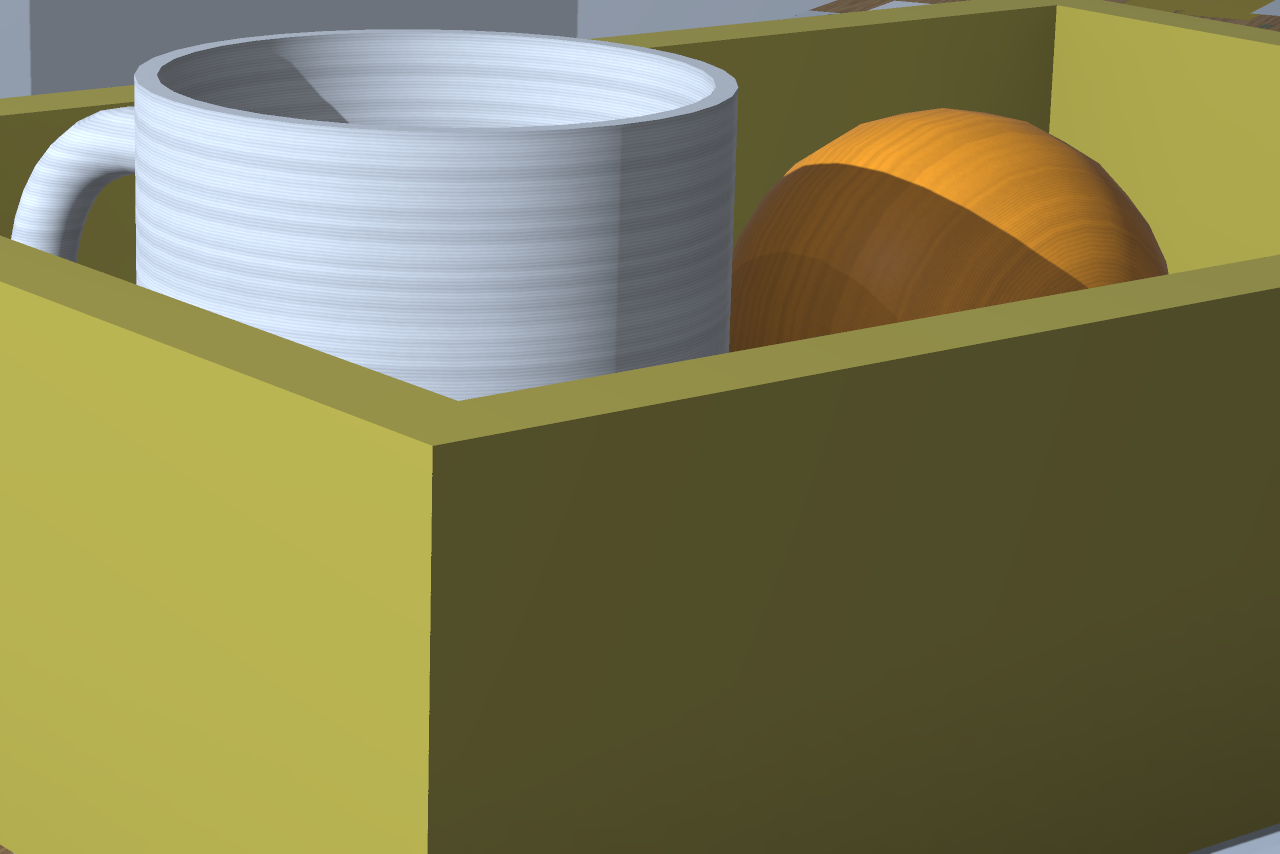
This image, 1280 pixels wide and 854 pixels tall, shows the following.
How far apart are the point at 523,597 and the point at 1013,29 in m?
0.323

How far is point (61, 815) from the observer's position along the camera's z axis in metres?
0.436

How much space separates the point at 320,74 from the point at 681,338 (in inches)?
3.15

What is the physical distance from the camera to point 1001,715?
0.429 meters

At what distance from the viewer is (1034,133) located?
0.544m

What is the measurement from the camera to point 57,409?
0.422 m

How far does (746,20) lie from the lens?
396.9 cm

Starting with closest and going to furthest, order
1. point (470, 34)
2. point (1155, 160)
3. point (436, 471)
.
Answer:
point (436, 471)
point (470, 34)
point (1155, 160)

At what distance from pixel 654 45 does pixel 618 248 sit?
17.6cm

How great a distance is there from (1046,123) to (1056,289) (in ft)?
0.542

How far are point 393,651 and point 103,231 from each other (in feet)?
0.639

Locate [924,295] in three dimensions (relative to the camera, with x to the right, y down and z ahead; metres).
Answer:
(0.042, -0.020, 0.520)

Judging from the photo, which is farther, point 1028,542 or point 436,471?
point 1028,542

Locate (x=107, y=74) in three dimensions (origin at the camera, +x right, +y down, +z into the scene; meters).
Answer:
(-0.594, -0.393, 3.897)

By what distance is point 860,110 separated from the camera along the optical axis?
2.134 feet

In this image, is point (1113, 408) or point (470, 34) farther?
point (470, 34)

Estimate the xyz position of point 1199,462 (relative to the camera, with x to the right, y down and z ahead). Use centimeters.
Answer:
(7.1, 0.4, 44.2)

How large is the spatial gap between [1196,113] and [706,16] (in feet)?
10.935

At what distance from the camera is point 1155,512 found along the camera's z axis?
1.439ft

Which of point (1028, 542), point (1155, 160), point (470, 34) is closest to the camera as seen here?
point (1028, 542)

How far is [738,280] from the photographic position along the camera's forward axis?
1.779ft

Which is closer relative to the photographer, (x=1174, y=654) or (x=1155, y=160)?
(x=1174, y=654)

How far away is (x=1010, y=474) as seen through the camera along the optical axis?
0.420 m
